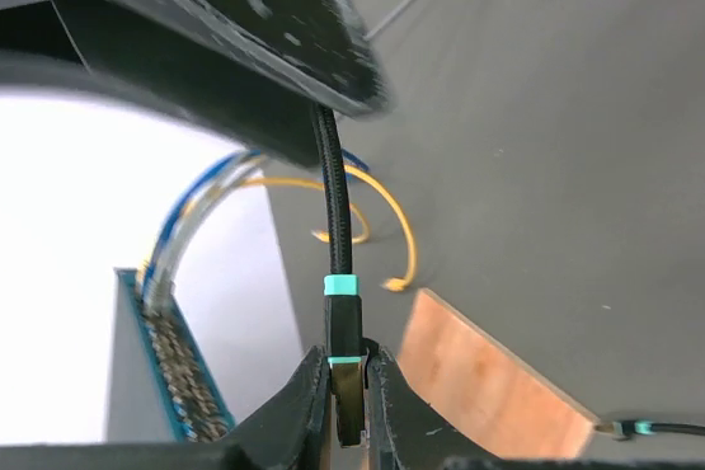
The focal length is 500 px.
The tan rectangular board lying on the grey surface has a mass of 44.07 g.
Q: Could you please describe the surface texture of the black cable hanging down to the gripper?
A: Woven, braided sleeve
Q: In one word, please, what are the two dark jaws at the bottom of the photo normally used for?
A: Gripping
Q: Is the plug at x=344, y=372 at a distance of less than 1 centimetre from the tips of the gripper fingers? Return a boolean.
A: false
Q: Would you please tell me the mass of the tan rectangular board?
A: The tan rectangular board has a mass of 44.07 g.
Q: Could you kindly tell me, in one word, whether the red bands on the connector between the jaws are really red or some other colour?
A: Turquoise
